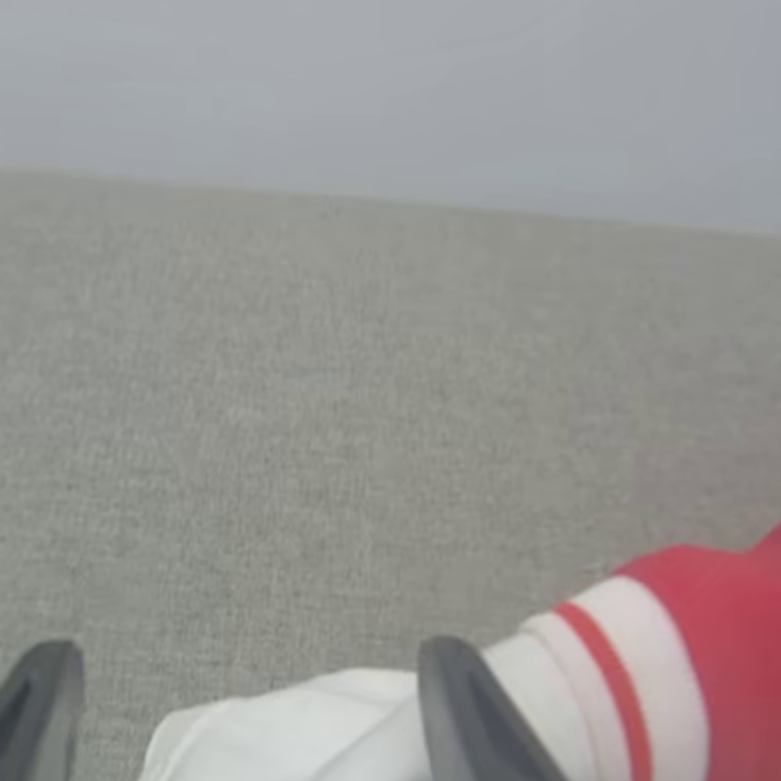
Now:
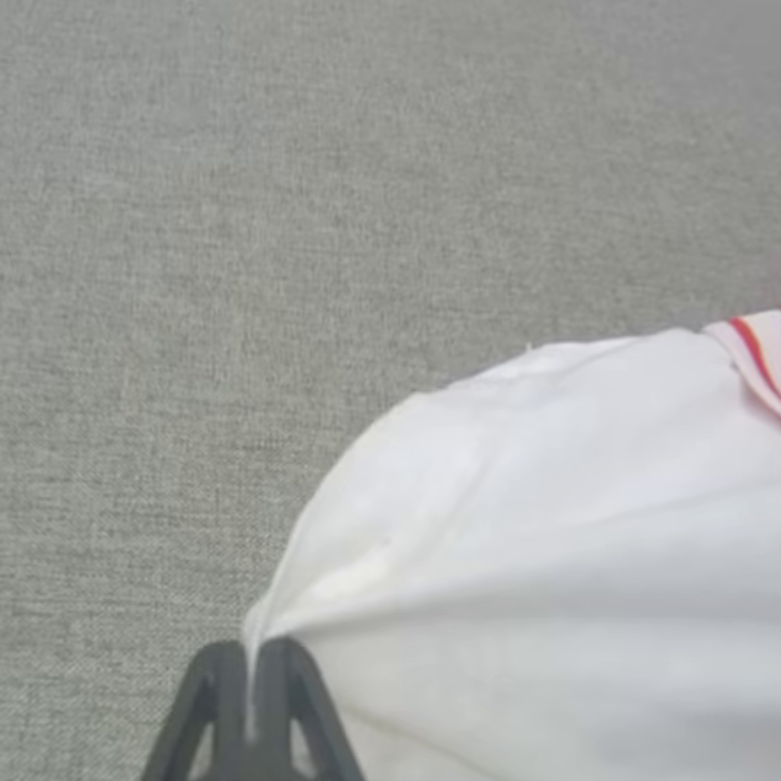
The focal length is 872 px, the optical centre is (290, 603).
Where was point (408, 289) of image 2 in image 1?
[512, 501]
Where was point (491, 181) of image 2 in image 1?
[575, 408]
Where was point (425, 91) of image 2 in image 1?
[510, 334]
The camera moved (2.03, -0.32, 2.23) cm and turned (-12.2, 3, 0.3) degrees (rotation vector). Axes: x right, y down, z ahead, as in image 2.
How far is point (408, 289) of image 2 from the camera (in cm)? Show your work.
Match in image 1: (512, 501)
Lens distortion: small
Corrected for the turn = (512, 501) rotated by (12.2, -3, -0.3) degrees = (472, 306)
Parallax in x = 472 - 408 = 64 px
Pixels from centre = 472 - 290 = 182 px
Depth = (focal length * move right - pixels from centre * move ahead) / parallax = (872 * 2.03 - 182 * 2.23) / 64 = (1770.16 - 405.86) / 64 = 1364.3 / 64 = 21.3 cm
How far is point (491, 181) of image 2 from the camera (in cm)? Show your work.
Match in image 1: (575, 408)
Lens distortion: small
Corrected for the turn = (575, 408) rotated by (12.2, -3, -0.3) degrees = (543, 204)
Parallax in x = 543 - 491 = 52 px
Pixels from centre = 543 - 290 = 253 px
Depth = (focal length * move right - pixels from centre * move ahead) / parallax = (872 * 2.03 - 253 * 2.23) / 52 = (1770.16 - 564.19) / 52 = 1205.97 / 52 = 23.2 cm
